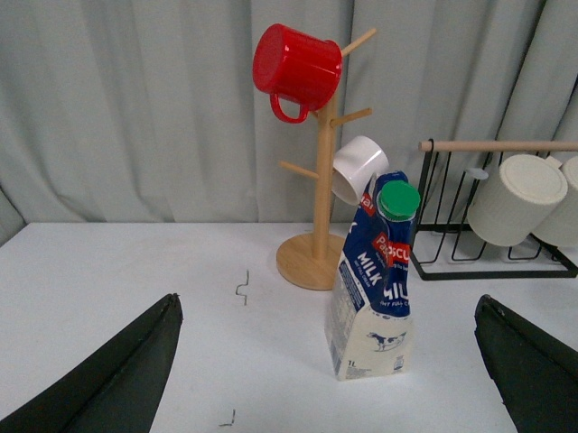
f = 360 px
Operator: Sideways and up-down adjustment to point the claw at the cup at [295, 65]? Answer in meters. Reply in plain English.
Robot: 0.002 m left and 0.027 m up should do it.
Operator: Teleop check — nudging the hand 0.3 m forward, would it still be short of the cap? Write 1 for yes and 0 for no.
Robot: 0
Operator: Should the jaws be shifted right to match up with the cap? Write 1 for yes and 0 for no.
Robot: 1
